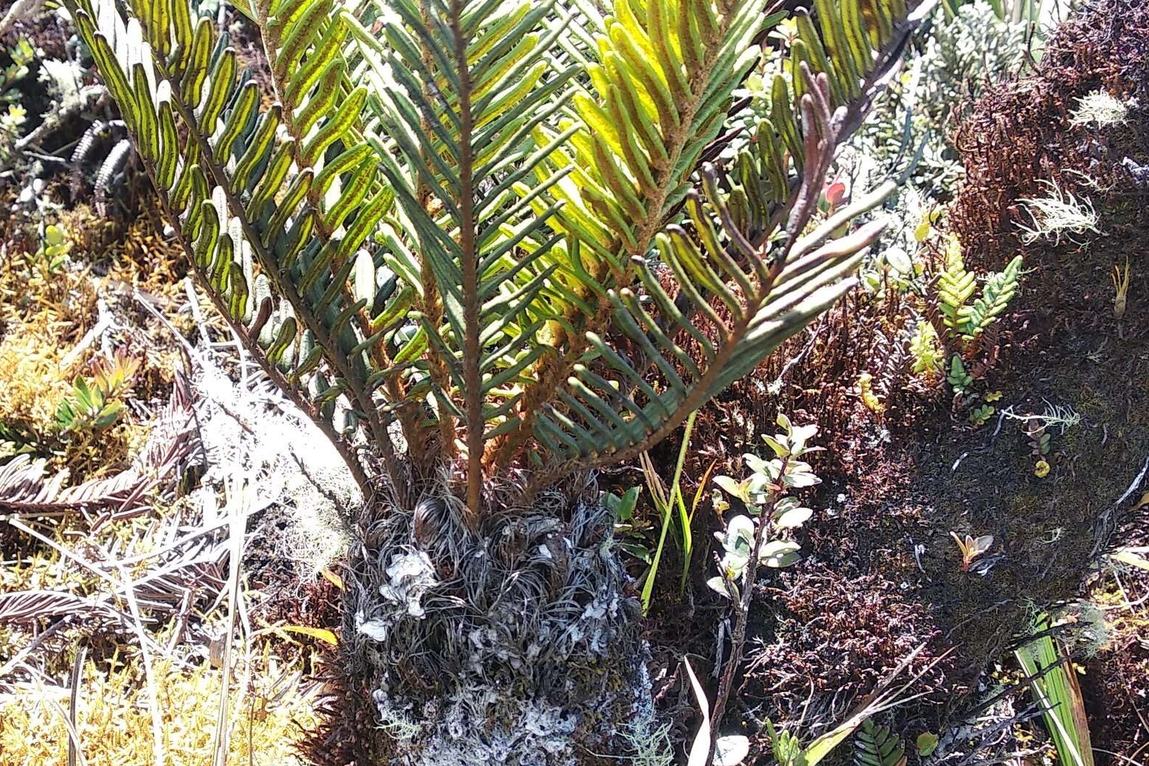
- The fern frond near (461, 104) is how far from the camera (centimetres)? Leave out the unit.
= 65
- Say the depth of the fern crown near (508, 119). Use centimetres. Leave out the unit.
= 66
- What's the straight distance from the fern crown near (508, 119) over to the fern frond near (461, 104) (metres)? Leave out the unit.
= 0.03
